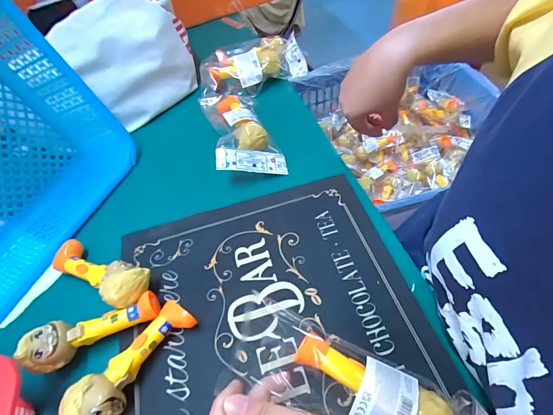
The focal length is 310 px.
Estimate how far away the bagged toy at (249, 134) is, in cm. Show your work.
Opposite edges: (199, 99), (288, 173)
Actual span: about 16.7 cm
Apparent span = sqrt((288 - 199)^2 + (173 - 99)^2) = 116 px
Depth = focal length * actual span / apparent span = 310 * 16.7 / 116 = 44.6 cm
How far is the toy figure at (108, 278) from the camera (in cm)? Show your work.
Opposite edges: (54, 257), (144, 293)
Actual span: about 10.4 cm
Apparent span = sqrt((144 - 54)^2 + (293 - 257)^2) = 97 px
Depth = focal length * actual span / apparent span = 310 * 10.4 / 97 = 33.2 cm
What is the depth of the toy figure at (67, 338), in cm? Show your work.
Opposite edges: (17, 363), (155, 294)
Actual span: about 15.1 cm
Apparent span = sqrt((155 - 17)^2 + (363 - 294)^2) = 154 px
Depth = focal length * actual span / apparent span = 310 * 15.1 / 154 = 30.4 cm
